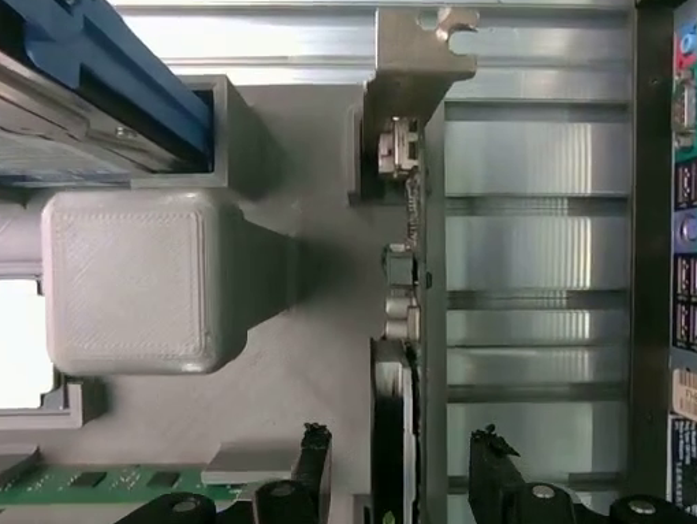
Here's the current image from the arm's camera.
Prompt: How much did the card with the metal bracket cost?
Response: Can't tell from the photo.

Prompt: What's the depth of point (284, 192) in this frame (cm)? A rough figure will do. Answer in a sentence.
Response: The estimated depth of point (284, 192) from the camera is 22 cm.

Prompt: Length of the straight line joining point (615, 305) and the gpu at (392, 372) (cm)? A rough figure will do. Answer in a sentence.
Response: A string stretched from point (615, 305) to the gpu at (392, 372) would measure 13 cm.

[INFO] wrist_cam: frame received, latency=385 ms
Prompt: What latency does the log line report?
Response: 385 ms

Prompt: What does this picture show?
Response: A robot gripper's open black jaws are near an upright computer card with a metal bracket, with a pale grey rounded block, a blue part, a green circuit board and a ridged silver metal surface around it.

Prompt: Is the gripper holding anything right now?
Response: No, its jaws look open and empty.

Prompt: Which is nearer to the camera, would you say: the pale metal bracket at (413, 64) or the gpu at (392, 372)? Answer in a sentence.
Response: Measured from the camera, the closer of the pale metal bracket at (413, 64) and the gpu at (392, 372) is the pale metal bracket.

